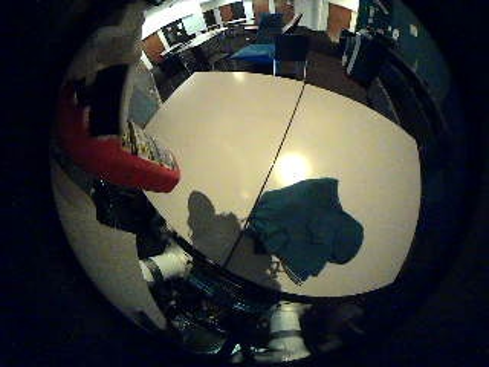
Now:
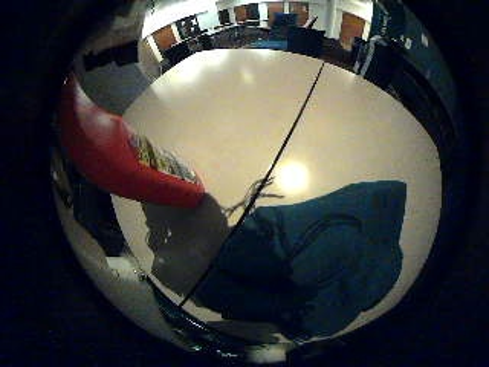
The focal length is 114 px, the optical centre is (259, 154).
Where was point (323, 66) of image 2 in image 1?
[303, 88]
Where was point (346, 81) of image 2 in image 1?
[319, 103]
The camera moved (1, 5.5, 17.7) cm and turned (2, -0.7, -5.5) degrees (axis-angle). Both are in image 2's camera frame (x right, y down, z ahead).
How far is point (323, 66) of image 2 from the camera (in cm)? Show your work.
Match in image 1: (303, 88)
Lens distortion: too large to triangulate
Estimated depth ≈ 32.5 cm
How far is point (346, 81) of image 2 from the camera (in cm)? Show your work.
Match in image 1: (319, 103)
Lens distortion: too large to triangulate
Estimated depth ≈ 27.7 cm
